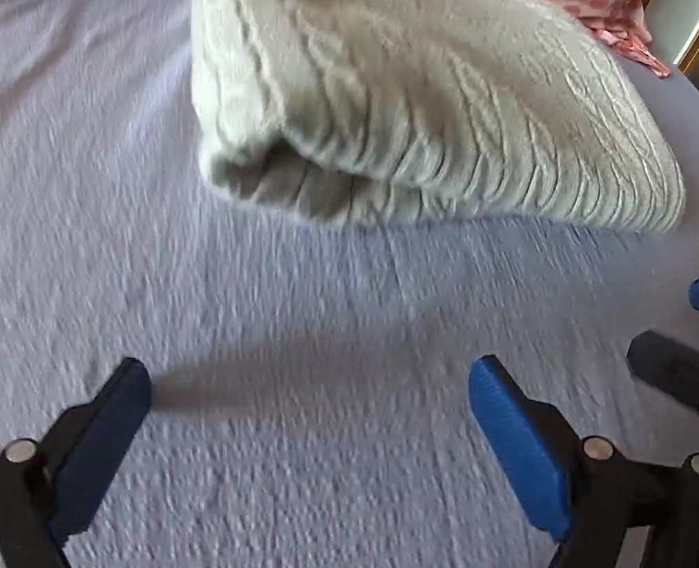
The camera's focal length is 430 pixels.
I want to know how far the spot at pixel [573, 417] is from the camera. (in centimeters) Number only. 14.3
I want to know how far the spot at pixel [412, 511] is from the camera. (in centimeters) Number only. 11.5
I want to know how far the spot at pixel [649, 115] is from the camera. (in centimeters) Number only. 17.7
